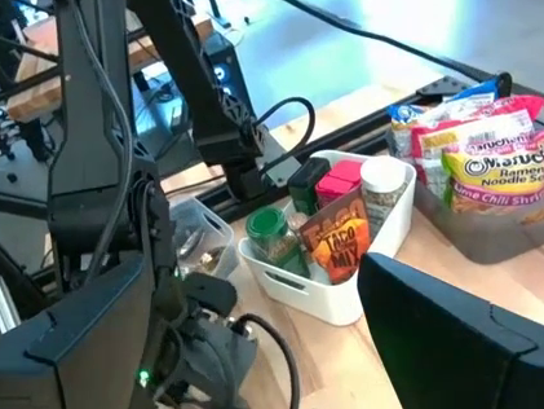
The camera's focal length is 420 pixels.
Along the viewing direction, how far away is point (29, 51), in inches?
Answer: about 58.6in
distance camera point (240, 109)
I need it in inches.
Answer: about 21.8in
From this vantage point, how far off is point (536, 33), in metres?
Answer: about 2.458m
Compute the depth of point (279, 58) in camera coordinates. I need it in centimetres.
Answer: about 313.2cm
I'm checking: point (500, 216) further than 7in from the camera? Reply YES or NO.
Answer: YES
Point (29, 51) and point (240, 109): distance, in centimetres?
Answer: about 135.8cm
